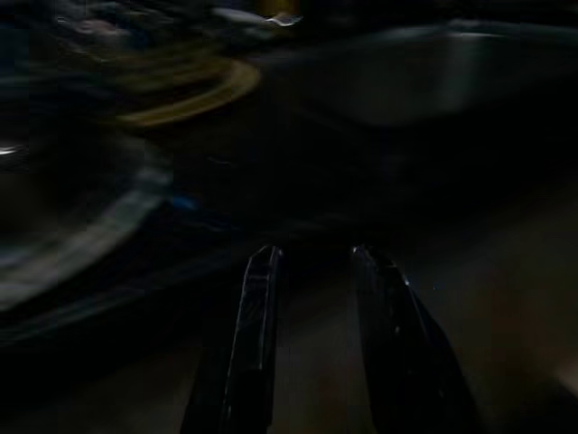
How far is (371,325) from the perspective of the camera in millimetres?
90

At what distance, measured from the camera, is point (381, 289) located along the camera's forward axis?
0.087 meters

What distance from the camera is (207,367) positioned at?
6.8cm

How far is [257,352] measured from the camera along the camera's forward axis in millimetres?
69

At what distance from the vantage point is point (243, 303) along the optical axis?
8.0 centimetres

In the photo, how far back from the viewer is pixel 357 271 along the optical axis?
0.111 m

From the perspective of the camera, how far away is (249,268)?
9.4 centimetres

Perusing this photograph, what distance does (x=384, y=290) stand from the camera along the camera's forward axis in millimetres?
85

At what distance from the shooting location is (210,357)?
69mm
